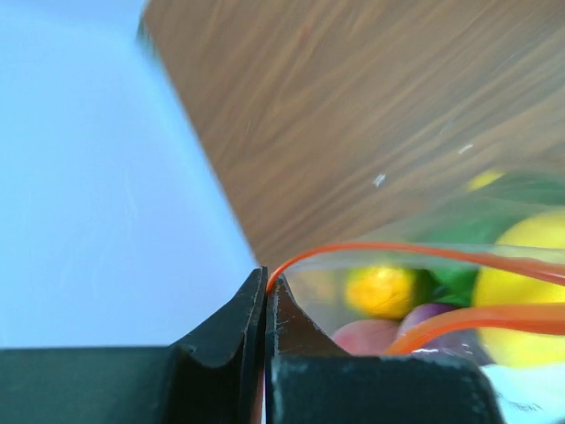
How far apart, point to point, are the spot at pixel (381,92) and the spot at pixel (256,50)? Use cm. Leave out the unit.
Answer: 19.0
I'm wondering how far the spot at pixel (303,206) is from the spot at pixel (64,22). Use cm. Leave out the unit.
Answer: 49.8
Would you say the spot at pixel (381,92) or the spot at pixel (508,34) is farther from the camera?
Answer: spot at pixel (381,92)
